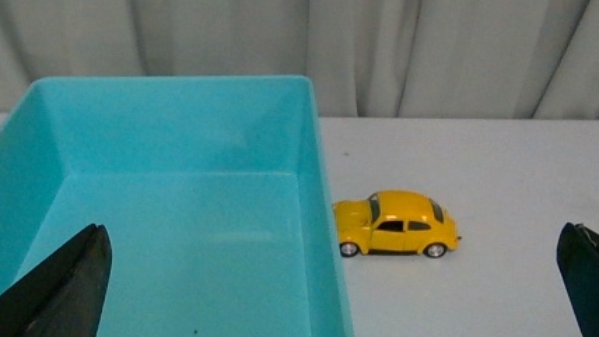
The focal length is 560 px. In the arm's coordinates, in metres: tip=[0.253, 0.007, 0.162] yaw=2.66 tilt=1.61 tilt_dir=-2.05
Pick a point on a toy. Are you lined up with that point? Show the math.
Toy: at (398, 224)
Where the gripper would land if lowered vertically: below the image
Error right in the image ≈ 0.089 m
Error up in the image ≈ 0.259 m
Image right, in the arm's axes = (cos(yaw), sin(yaw)) = (cos(2.66), sin(2.66)) = (-0.886, 0.463)
Image up, in the arm's axes = (-sin(yaw), cos(yaw)) = (-0.463, -0.886)
Move = error right * image right + error up * image up = 0.089 * (-0.886, 0.463) + 0.259 * (-0.463, -0.886) = (-0.199, -0.188) m
New position = tip + move = (0.253, 0.007) + (-0.199, -0.188) = (0.054, -0.181) m
Distance to move = sqrt((-0.199)^2 + (-0.188)^2) = 0.274 m
Lined up (within 0.02 m)? 0.274 >= 0.02, so no
